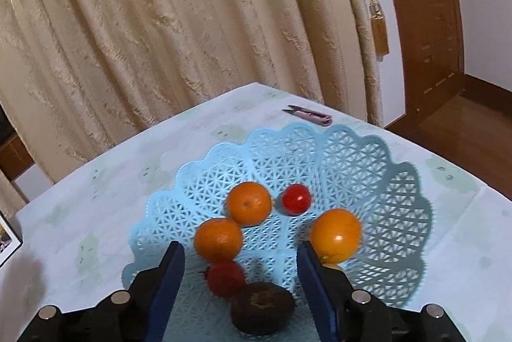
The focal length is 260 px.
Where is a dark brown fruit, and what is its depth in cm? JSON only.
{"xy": [262, 307], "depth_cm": 14.2}
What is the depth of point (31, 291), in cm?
25.7
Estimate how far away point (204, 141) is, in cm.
40.3
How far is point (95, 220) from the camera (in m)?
0.34
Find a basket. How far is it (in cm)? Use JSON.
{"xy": [347, 159], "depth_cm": 20.8}
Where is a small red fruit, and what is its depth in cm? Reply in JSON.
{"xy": [296, 199], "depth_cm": 21.1}
